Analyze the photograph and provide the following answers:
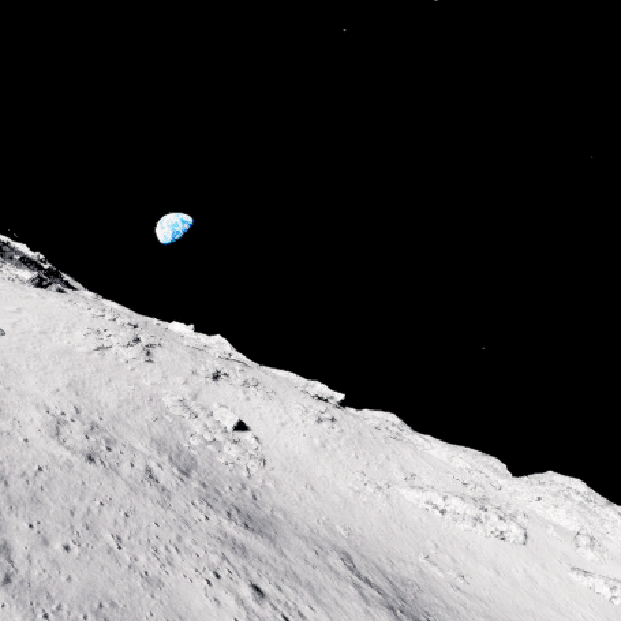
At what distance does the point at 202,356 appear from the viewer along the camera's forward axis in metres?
50.4

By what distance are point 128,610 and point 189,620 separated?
6.56ft

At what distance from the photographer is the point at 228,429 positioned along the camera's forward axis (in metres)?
36.5

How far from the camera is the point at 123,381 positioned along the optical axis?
3597 cm

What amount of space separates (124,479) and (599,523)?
5201cm

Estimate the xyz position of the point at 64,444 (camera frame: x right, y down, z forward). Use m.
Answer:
(-12.88, 7.22, 22.99)

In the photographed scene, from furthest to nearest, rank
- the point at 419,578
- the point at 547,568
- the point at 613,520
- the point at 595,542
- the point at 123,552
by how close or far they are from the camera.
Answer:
the point at 613,520
the point at 595,542
the point at 547,568
the point at 419,578
the point at 123,552

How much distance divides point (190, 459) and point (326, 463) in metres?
14.7

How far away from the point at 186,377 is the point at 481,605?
3052cm

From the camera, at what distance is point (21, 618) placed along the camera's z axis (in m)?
11.3

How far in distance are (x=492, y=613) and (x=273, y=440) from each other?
2109cm

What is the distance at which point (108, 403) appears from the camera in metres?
31.9

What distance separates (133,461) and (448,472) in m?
37.0

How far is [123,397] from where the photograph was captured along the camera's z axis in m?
33.6

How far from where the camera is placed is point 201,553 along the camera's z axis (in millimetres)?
18324

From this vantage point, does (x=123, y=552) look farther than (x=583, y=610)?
No

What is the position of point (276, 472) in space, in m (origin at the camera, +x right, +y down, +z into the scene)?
(-2.67, 13.11, 33.83)

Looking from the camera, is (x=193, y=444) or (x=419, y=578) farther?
(x=193, y=444)

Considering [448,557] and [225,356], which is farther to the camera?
[225,356]

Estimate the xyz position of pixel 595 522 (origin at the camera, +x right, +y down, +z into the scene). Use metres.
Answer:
(32.72, 24.59, 47.33)

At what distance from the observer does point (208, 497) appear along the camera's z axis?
24952 millimetres

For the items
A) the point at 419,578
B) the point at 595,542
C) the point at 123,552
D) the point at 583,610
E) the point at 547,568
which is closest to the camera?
the point at 123,552

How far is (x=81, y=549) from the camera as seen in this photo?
15.1 meters
